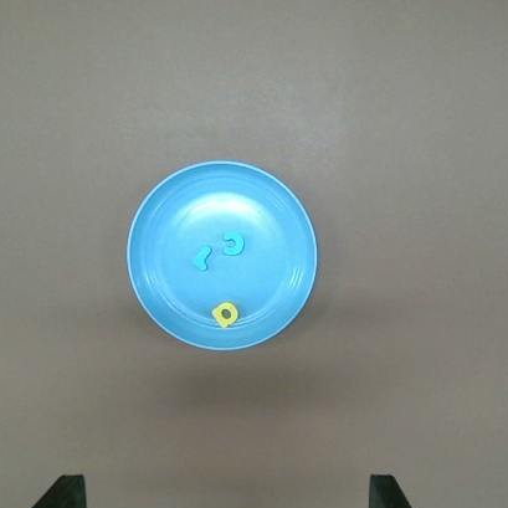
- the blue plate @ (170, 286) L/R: left
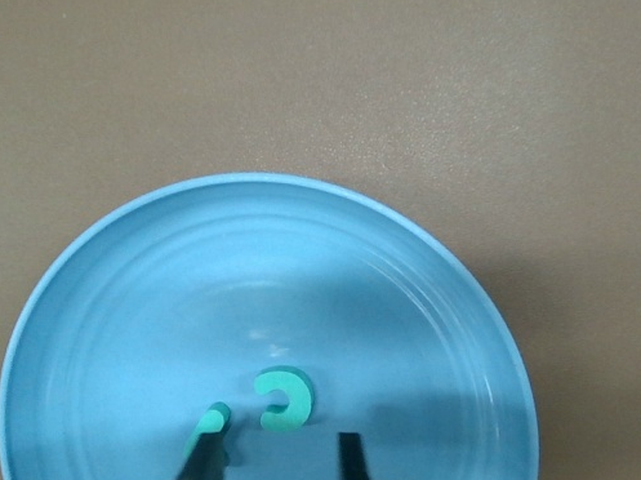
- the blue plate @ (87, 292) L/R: left
